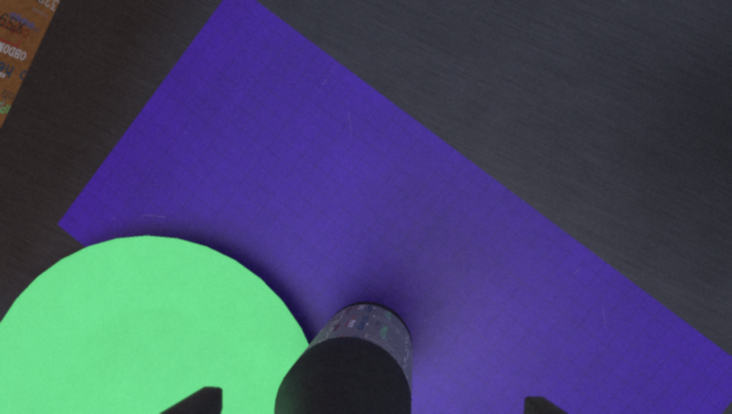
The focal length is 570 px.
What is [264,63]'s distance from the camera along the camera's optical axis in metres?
0.421

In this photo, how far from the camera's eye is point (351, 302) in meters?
0.413

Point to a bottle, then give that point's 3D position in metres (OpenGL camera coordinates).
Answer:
[352,366], at (-0.006, -0.073, -0.260)

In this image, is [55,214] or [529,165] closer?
[529,165]

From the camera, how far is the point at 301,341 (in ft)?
1.296

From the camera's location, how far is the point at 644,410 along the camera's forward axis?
0.394 metres

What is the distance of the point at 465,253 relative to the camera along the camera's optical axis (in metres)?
0.406

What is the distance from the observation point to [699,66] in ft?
1.293

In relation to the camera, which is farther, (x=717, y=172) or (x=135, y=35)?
(x=135, y=35)

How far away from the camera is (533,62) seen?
0.404m

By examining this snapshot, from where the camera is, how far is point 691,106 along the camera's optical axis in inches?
15.52

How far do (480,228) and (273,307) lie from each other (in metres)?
0.157

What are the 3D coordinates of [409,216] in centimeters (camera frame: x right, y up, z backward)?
(3.2, -0.7, -41.0)

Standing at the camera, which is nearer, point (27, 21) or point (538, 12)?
point (538, 12)

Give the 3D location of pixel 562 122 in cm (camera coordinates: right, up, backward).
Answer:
(13.9, 6.0, -40.2)

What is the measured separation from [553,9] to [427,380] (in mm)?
280

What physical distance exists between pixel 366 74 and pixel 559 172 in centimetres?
15.5

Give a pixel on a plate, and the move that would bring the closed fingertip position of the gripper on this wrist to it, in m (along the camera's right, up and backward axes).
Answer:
[145,333], offset (-0.166, -0.048, -0.288)

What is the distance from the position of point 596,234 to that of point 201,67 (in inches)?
12.30
